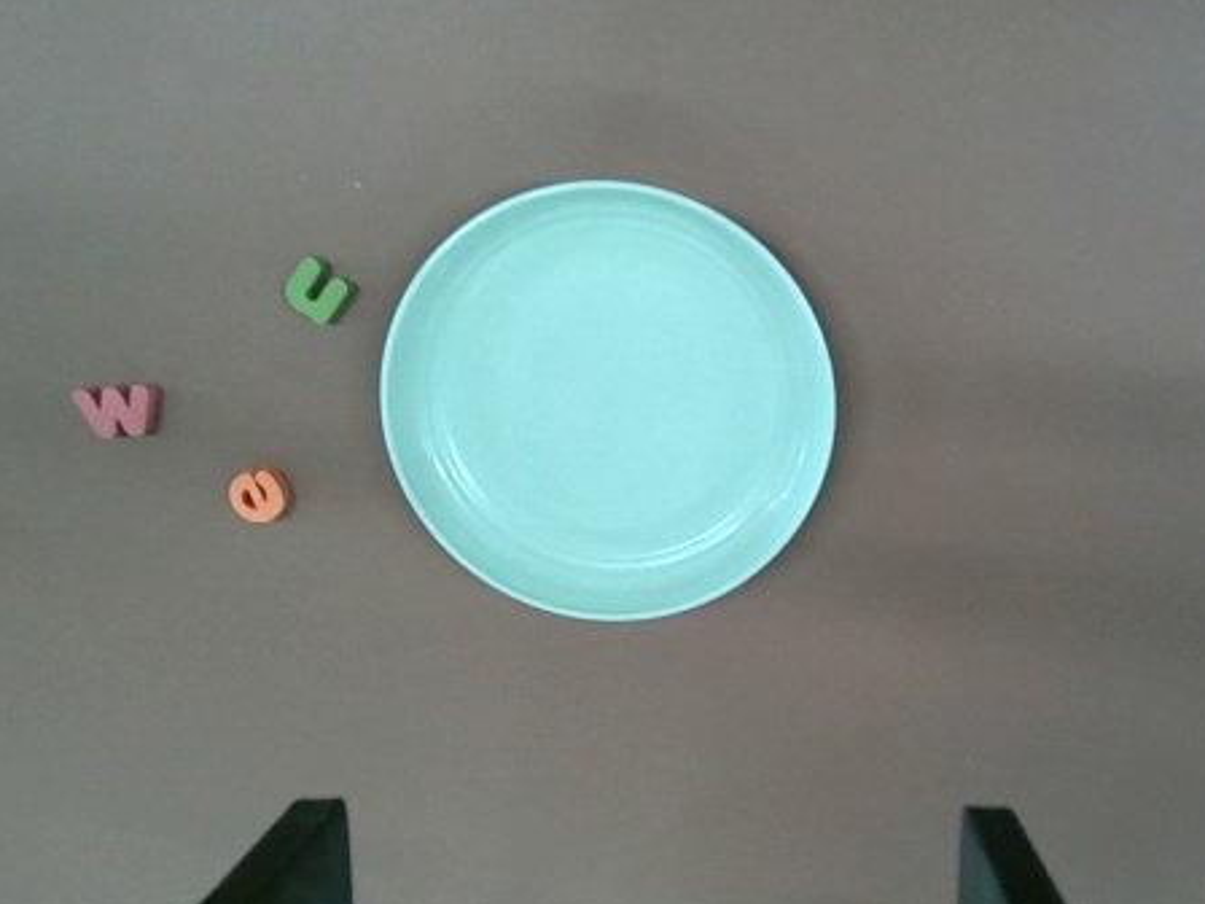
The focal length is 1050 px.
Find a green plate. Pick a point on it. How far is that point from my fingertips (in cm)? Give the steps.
Where the fingertips would meet: pixel (664, 830), depth: about 16.4 cm
Green plate: pixel (611, 396), depth: about 47.3 cm
Ahead = object depth - fingertip depth = 47.3 - 16.4 = 30.9 cm
Right of the fingertips: about -4.4 cm
Down from the fingertips: about -8.4 cm
Distance = sqrt(ahead^2 + right^2 + down^2) = sqrt(30.9^2 + (-4.4)^2 + (-8.4)^2) = 32.3 cm
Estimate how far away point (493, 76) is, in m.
0.440
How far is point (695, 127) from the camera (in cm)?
44.4
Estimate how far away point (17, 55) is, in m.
0.442
